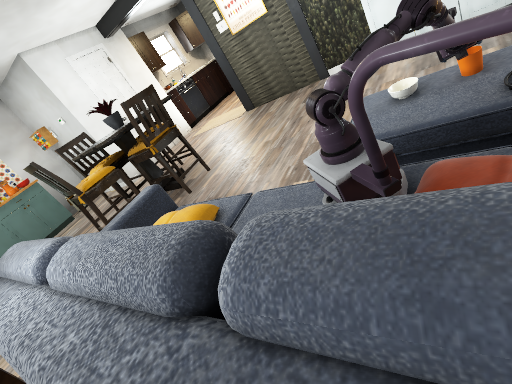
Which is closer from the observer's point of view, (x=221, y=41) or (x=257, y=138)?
(x=257, y=138)

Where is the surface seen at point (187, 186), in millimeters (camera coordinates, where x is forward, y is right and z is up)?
(3072, -736, 59)

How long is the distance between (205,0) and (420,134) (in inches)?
154.52

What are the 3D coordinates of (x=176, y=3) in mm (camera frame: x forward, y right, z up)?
(6971, -1939, 4597)

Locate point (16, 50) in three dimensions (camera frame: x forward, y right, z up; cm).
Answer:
(386.9, -324.2, 191.6)

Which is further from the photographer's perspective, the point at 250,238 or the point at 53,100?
the point at 53,100

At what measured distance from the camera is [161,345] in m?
0.311

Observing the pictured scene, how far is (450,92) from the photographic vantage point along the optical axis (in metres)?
1.074

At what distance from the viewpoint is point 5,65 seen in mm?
4104

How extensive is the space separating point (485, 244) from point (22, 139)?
22.152 feet

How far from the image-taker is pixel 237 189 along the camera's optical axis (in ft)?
8.317

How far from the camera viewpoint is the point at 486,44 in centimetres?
222.6

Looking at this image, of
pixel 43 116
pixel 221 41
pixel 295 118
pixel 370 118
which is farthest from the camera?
pixel 43 116

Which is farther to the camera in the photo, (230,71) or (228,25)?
(230,71)

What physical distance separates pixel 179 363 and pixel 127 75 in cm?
588.5

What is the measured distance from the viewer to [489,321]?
14.9cm

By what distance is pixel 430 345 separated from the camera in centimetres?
16.4

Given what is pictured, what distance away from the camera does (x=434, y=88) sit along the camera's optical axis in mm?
1160

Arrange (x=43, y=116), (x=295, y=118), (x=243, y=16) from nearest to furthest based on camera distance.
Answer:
(x=295, y=118) < (x=243, y=16) < (x=43, y=116)

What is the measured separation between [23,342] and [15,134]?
6213mm

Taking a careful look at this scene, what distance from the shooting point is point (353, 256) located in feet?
0.687

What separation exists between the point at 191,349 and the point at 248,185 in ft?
7.239

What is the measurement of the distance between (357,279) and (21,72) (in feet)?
18.662
